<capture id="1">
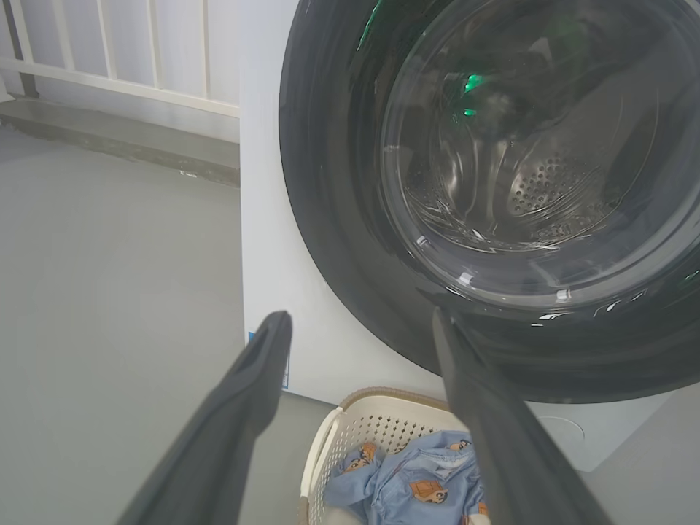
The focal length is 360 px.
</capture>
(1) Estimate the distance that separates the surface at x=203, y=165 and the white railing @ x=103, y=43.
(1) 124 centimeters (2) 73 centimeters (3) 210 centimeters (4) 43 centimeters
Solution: 4
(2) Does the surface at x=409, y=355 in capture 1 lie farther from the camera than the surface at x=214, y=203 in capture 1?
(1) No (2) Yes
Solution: 1
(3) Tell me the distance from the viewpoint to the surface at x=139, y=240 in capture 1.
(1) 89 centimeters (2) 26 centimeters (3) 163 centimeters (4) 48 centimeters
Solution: 1
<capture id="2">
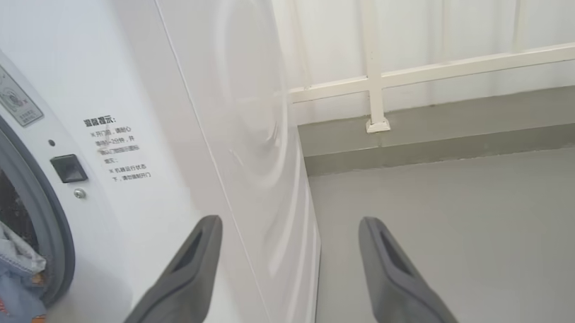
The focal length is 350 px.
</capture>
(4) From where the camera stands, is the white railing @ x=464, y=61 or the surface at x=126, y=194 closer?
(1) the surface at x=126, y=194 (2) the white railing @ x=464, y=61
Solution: 1
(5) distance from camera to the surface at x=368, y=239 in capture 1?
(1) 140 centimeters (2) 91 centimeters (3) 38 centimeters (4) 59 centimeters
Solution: 3
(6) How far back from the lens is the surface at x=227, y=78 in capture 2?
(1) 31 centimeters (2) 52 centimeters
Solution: 1
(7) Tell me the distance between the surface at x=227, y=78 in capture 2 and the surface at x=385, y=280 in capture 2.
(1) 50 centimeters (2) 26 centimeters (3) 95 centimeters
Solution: 2
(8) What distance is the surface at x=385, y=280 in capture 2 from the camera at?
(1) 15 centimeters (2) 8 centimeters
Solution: 2
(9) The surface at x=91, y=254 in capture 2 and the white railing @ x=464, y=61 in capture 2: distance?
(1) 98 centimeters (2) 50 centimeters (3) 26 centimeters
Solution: 1
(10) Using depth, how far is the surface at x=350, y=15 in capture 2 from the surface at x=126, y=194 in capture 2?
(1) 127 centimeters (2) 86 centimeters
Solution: 2
